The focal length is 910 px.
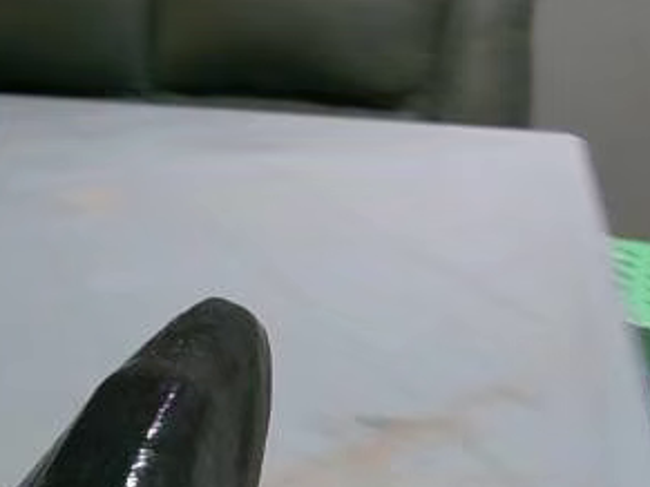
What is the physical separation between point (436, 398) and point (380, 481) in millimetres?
67

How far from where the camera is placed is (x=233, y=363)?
0.087m

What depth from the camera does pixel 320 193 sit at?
768mm

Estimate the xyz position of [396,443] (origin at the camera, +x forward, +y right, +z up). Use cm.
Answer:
(32.8, 2.7, -7.4)

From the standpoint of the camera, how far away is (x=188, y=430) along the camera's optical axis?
7.2 cm

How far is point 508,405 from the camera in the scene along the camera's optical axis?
0.358 m

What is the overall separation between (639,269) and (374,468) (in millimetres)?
703

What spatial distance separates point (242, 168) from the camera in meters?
0.828

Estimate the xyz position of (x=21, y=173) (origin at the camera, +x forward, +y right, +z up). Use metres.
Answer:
(0.827, -0.267, 0.061)

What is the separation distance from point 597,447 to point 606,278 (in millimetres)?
207

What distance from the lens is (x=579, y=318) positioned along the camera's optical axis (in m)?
0.452

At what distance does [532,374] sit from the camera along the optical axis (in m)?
0.387

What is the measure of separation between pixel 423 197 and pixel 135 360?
2.234 ft

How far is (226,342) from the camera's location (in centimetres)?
8.9

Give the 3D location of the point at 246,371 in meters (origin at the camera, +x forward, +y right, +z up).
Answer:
(0.092, -0.008, -0.013)

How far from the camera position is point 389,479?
0.305m
